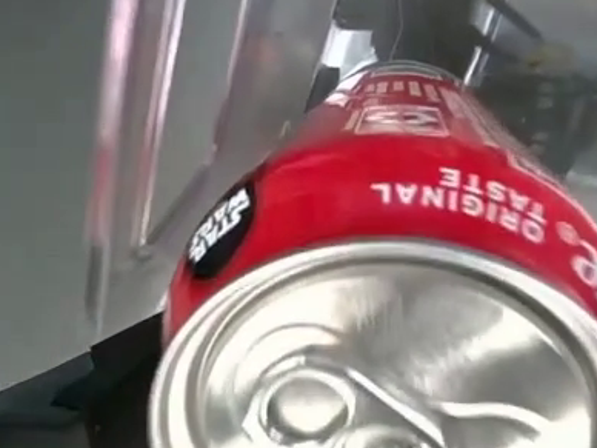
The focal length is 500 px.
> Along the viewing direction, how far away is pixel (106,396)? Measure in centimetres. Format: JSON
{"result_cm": 6.5}
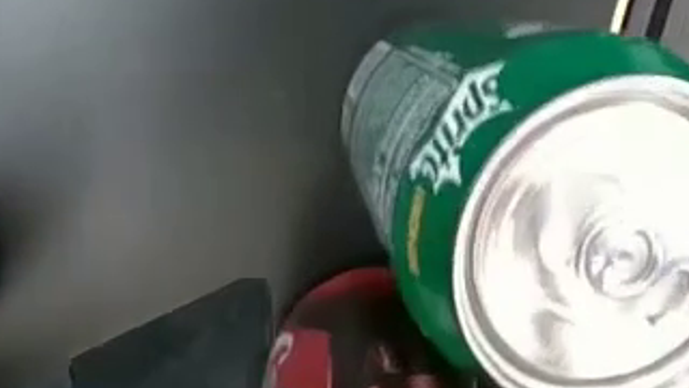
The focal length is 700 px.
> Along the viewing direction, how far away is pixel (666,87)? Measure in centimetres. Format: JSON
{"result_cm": 9.7}
